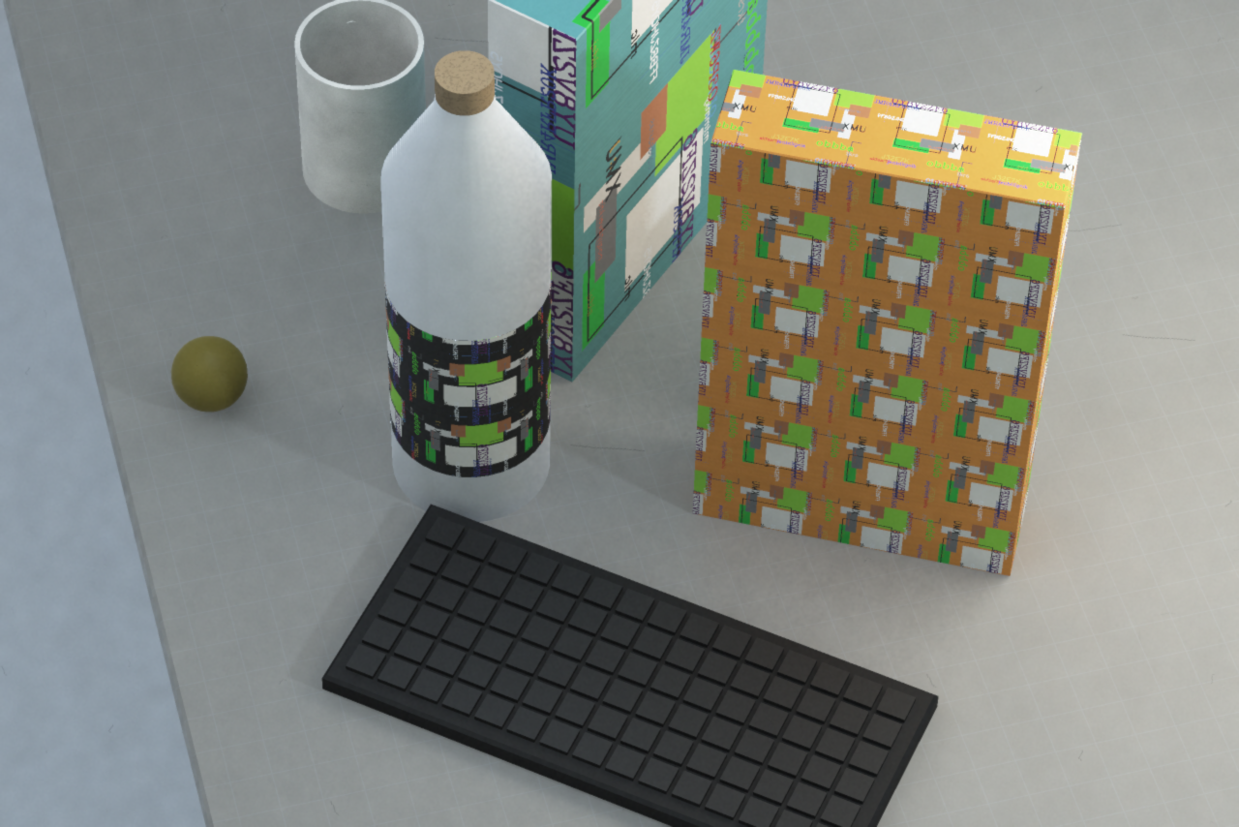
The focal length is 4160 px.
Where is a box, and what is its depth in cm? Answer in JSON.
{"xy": [877, 318], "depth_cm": 213.5}
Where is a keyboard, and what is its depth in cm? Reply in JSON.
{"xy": [624, 687], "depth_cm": 220.2}
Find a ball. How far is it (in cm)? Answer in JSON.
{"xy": [209, 374], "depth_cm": 230.6}
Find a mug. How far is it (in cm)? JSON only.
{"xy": [356, 96], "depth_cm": 235.7}
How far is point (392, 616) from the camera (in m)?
2.229
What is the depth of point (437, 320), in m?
2.162
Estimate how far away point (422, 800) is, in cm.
217.5
